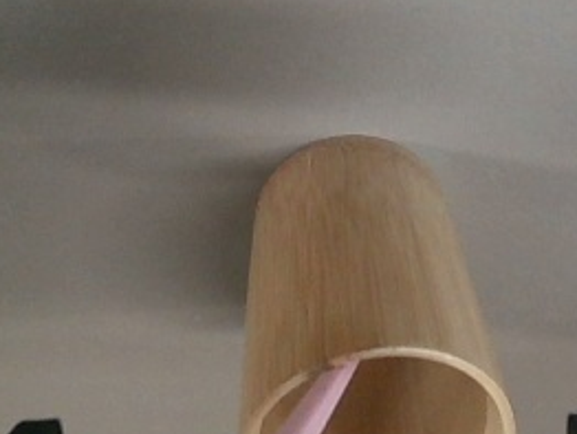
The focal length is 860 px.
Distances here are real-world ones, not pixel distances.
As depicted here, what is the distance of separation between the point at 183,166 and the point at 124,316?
0.079m

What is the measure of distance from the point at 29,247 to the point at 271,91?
12.2 centimetres

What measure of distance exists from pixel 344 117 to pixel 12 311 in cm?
16.7

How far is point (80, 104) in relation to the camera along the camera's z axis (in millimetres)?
329

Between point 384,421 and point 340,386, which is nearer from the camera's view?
point 340,386

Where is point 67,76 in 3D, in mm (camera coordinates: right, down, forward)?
(-82, -53, 323)

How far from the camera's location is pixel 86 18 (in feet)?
1.020

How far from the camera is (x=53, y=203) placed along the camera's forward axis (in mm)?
353

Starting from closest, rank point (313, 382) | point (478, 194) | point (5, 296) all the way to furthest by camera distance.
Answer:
point (313, 382), point (478, 194), point (5, 296)

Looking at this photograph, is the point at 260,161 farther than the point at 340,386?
Yes

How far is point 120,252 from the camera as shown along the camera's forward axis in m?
0.365

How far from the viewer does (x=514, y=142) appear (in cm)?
33.7

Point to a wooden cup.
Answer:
[366, 357]

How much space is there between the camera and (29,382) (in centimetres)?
40.2

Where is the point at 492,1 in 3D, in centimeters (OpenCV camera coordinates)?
(7.6, -8.0, 30.5)

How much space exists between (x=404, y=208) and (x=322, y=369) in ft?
0.273

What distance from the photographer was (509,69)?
0.320 m

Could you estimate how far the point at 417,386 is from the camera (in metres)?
0.302
